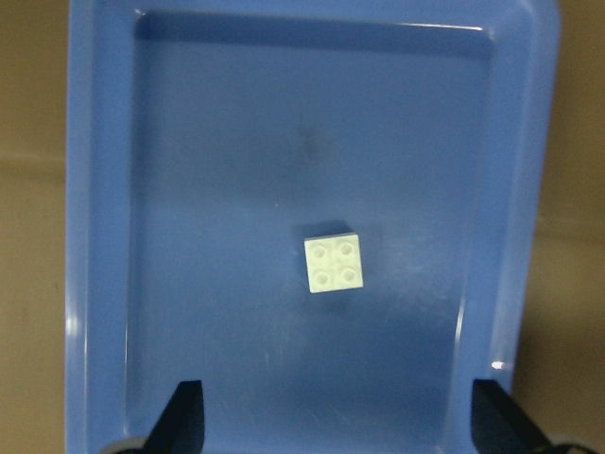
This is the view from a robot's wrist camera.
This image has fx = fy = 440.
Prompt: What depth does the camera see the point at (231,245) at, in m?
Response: 0.278

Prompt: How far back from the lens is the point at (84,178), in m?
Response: 0.247

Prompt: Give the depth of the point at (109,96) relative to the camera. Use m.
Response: 0.258

